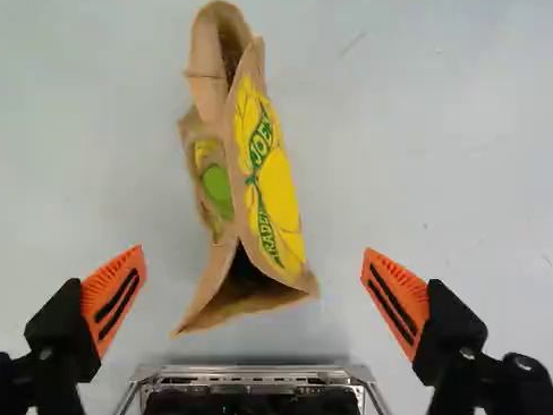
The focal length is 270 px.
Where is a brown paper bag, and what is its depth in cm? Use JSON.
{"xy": [260, 220], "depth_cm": 41.6}
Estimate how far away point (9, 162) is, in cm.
65.3
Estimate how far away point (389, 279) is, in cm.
14.8
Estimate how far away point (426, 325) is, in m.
0.116
